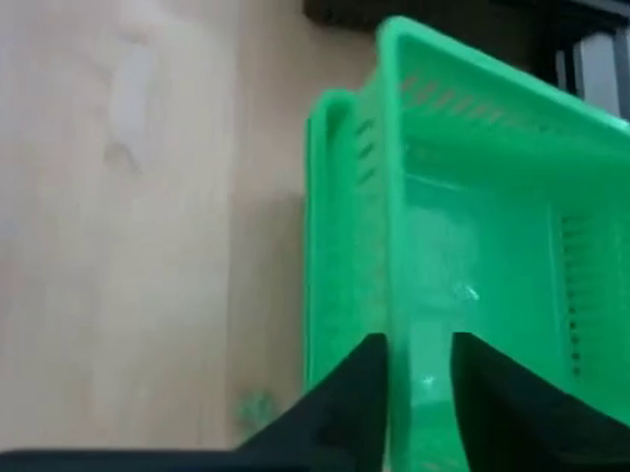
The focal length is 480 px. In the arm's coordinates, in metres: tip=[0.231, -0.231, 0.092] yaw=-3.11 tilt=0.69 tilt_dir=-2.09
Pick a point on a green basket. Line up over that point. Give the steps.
Green basket: at (497, 223)
Going straight down, the gripper lands at: (303, 362)
Offset right in the picture ≈ 0.075 m
Offset up in the picture ≈ 0.060 m
Picture right, in the arm's axes = (cos(yaw), sin(yaw)) = (cos(-3.11), sin(-3.11)) = (-1.000, -0.032)
Picture up, in the arm's axes = (-sin(yaw), cos(yaw)) = (0.032, -1.000)
Move = offset right × picture right + offset up × picture up = 0.075 × (-1.000, -0.032) + 0.060 × (0.032, -1.000) = (-0.073, -0.062) m
Target = tip + move = (0.231, -0.231) + (-0.073, -0.062) = (0.158, -0.293) m
Distance to move = √((-0.073)² + (-0.062)²) = 0.096 m
Already lined up (within 0.02 m)? 0.096 ≥ 0.02, so no
